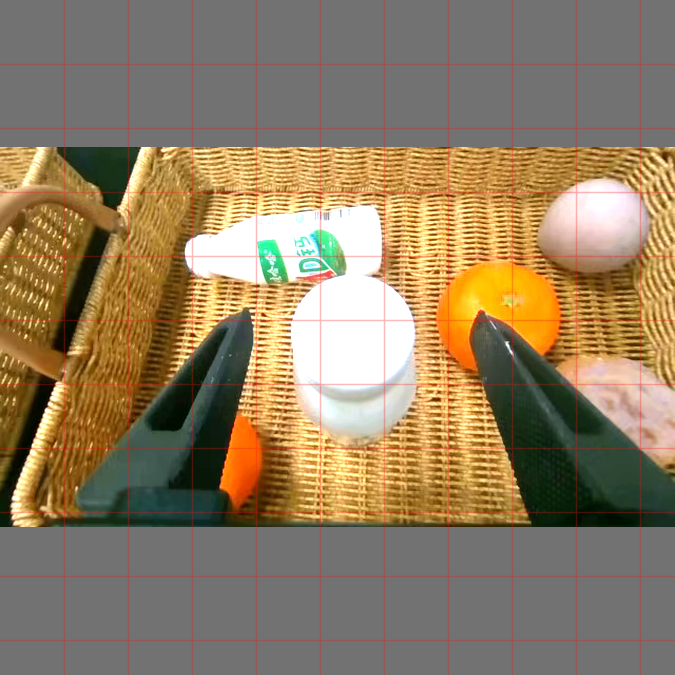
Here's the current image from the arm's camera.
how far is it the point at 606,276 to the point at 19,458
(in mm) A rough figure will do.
482

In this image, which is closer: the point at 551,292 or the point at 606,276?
point at 551,292

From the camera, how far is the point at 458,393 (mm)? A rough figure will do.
251

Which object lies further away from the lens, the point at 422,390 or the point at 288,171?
point at 288,171

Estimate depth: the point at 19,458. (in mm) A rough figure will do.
259

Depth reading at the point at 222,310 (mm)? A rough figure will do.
290

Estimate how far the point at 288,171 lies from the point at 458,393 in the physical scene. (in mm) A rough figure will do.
237

